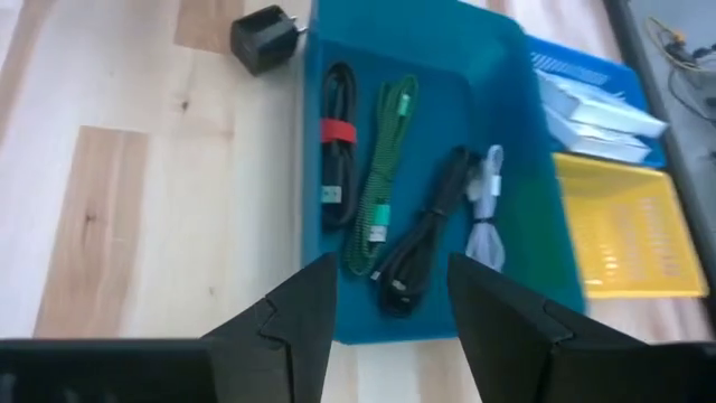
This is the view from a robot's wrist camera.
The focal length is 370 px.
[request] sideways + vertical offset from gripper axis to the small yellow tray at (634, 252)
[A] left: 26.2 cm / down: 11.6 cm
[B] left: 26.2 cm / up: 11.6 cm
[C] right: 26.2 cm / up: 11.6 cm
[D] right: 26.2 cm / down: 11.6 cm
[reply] [D] right: 26.2 cm / down: 11.6 cm
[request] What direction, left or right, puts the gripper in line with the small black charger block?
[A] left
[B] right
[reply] [A] left
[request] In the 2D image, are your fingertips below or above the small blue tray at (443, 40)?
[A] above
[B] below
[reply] [B] below
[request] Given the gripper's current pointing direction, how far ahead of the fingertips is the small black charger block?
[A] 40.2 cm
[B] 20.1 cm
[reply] [B] 20.1 cm
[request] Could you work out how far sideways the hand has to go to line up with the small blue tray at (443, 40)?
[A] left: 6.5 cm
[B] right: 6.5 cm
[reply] [B] right: 6.5 cm
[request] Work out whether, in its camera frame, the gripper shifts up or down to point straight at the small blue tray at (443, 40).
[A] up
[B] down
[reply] [A] up
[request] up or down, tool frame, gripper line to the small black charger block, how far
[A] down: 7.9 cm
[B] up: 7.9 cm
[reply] [B] up: 7.9 cm
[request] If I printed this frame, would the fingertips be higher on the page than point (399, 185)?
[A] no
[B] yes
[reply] [A] no
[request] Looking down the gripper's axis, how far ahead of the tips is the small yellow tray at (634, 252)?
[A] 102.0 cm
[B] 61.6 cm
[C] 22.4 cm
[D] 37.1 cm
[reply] [C] 22.4 cm
